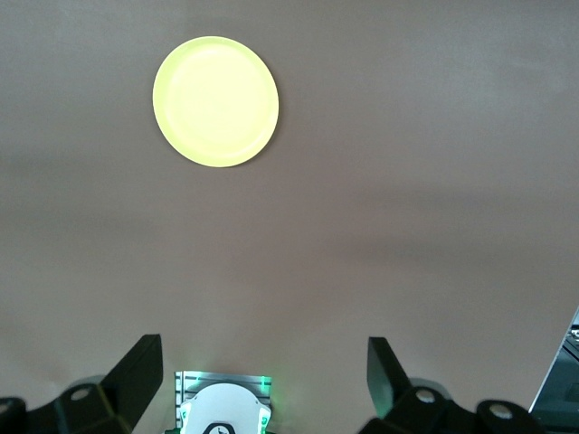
Seen from the camera, the spot at (376, 115) lies at a depth of fifty-four centimetres.
Depth comparison of the spot at (412, 22) and the spot at (542, 353): the farther is the spot at (542, 353).
The camera is separated from the spot at (465, 95) by fifty-four centimetres.
The spot at (465, 95) and the spot at (376, 115) are fourteen centimetres apart.
The camera depth at the spot at (106, 152) is fifty-five centimetres.
The z-distance from the camera to the spot at (255, 18) is forty-nine centimetres.
